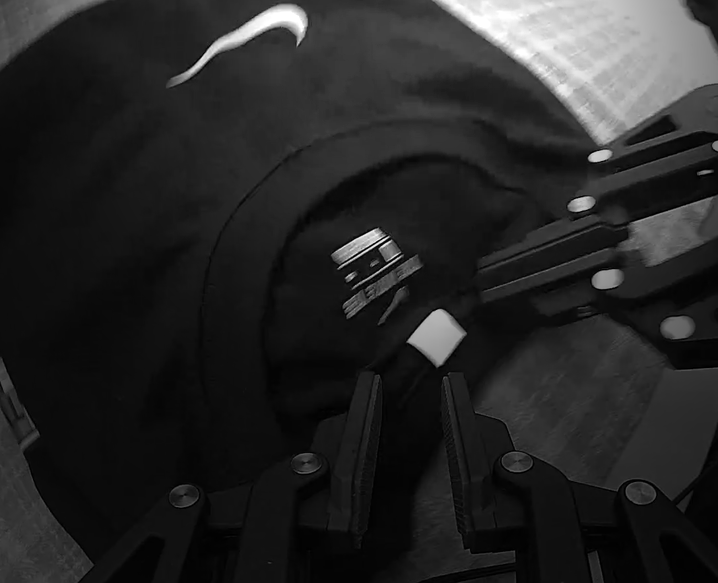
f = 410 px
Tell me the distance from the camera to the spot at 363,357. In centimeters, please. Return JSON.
{"result_cm": 12.5}
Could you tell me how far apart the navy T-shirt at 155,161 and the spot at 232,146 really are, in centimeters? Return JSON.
{"result_cm": 2.9}
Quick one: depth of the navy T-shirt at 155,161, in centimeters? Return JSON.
{"result_cm": 12.7}
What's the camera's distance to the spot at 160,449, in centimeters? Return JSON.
{"result_cm": 10.6}
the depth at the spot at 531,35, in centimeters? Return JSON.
{"result_cm": 22.2}
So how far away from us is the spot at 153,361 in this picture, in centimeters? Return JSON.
{"result_cm": 11.3}
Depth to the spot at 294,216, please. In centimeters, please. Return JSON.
{"result_cm": 12.4}
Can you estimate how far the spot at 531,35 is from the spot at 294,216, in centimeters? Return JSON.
{"result_cm": 22.8}
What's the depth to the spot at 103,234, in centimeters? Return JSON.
{"result_cm": 11.7}
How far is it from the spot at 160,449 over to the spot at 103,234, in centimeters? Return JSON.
{"result_cm": 7.2}
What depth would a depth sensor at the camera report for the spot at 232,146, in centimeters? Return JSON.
{"result_cm": 13.4}
